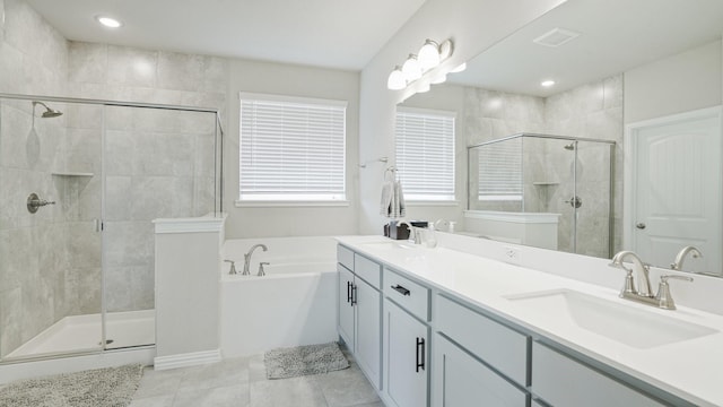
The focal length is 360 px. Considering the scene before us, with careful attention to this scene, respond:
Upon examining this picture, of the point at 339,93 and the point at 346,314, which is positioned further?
the point at 339,93

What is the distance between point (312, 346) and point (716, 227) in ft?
8.37

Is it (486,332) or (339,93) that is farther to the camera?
(339,93)

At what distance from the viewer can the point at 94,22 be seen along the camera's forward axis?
2914mm

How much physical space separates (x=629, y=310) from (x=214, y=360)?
2.56m

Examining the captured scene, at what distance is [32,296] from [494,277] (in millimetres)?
3287

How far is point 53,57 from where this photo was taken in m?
3.01

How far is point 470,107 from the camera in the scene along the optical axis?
2.11 metres

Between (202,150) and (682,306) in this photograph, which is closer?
(682,306)

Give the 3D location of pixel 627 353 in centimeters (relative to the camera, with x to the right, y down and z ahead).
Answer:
(58, 33, 78)

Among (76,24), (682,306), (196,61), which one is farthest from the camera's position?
(196,61)

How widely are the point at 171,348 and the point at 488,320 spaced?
7.67 ft

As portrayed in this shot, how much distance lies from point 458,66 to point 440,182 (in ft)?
2.44

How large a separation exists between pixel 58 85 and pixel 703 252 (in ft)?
14.3

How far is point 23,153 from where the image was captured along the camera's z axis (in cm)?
260

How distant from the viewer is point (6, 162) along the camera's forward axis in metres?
2.41

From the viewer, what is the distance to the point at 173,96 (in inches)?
138

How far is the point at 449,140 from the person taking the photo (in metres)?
2.33

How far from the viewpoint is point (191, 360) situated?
256 centimetres

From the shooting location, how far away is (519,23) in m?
1.74

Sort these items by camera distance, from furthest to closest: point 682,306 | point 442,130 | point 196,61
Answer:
point 196,61 > point 442,130 > point 682,306

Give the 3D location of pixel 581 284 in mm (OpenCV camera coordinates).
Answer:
(854, 314, 1390)

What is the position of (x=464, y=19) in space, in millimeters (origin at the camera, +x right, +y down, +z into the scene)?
(621, -1104, 2148)
